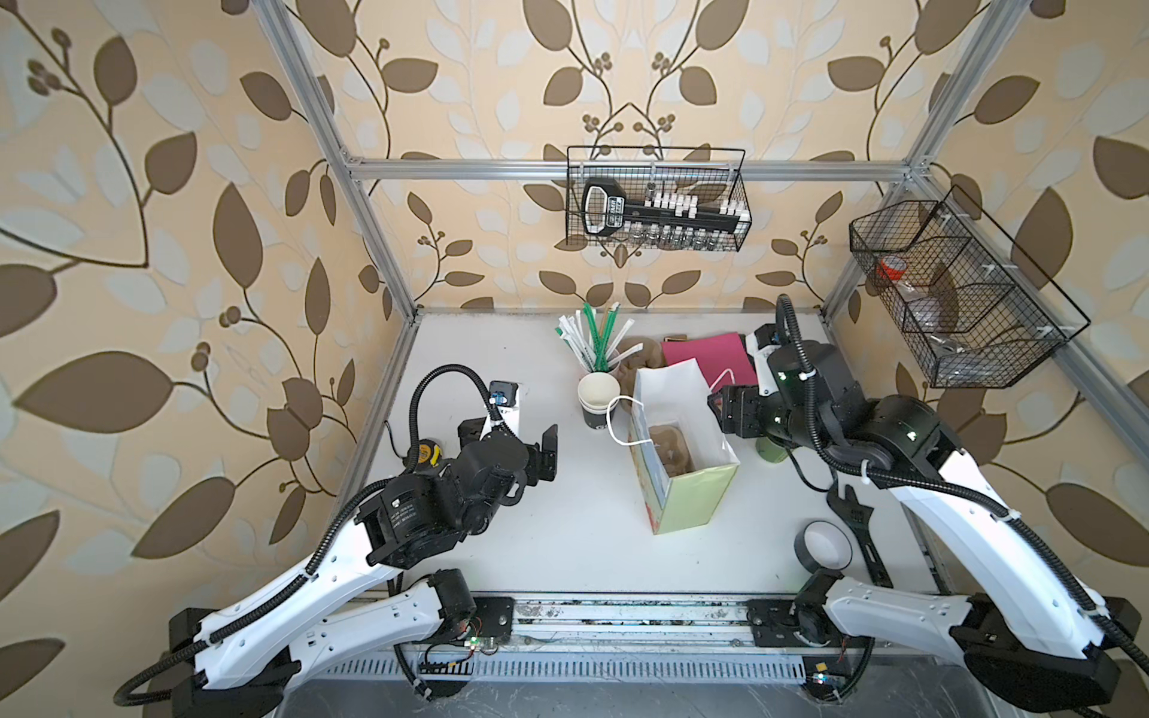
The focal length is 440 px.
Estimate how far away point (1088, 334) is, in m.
0.611
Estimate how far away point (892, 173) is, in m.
0.921
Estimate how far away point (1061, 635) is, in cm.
36.8
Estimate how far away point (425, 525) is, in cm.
43.9
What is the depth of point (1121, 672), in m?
0.357
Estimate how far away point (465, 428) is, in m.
0.610
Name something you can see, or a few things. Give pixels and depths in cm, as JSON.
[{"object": "single brown pulp cup carrier", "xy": [668, 441], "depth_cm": 95.5}, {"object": "stack of paper cups", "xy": [596, 390], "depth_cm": 91.7}, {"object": "red capped clear bottle", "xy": [889, 267], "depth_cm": 88.2}, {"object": "aluminium base rail", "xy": [549, 624], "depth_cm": 76.6}, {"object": "green wrapped straw", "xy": [601, 337], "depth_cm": 97.5}, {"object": "white wrapped straw", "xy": [572, 330], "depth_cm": 94.3}]
